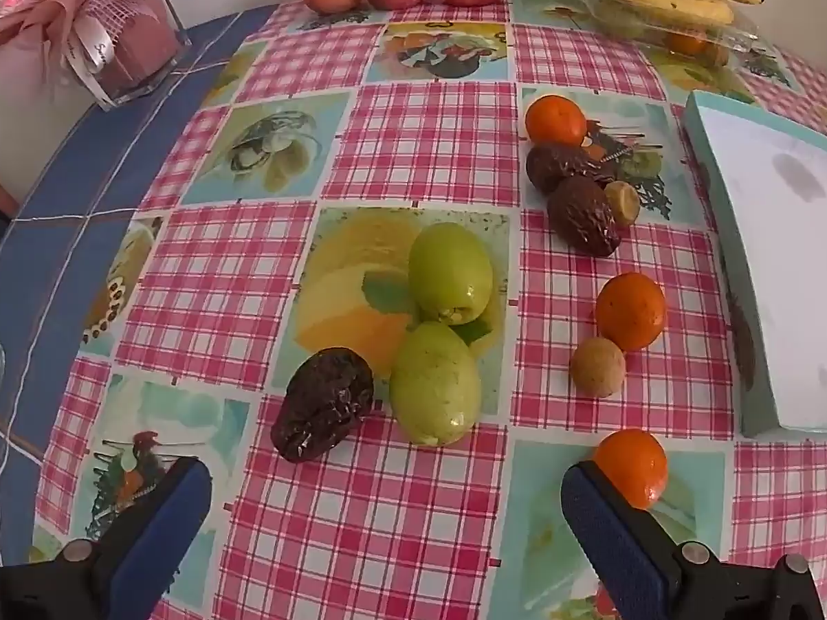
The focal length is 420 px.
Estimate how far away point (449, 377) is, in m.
0.16
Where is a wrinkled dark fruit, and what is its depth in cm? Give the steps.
Pixel: (322, 405)
Endpoints: (274, 447), (365, 360)
Apparent span = sqrt((365 - 274)^2 + (447 - 360)^2) = 126 px
Real span ≈ 5.8 cm
Distance = focal length * real span / apparent span = 420 * 5.8 / 126 = 19.3 cm
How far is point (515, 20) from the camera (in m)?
0.32
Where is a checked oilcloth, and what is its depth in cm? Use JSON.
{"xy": [410, 541], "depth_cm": 17.1}
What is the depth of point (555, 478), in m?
0.17
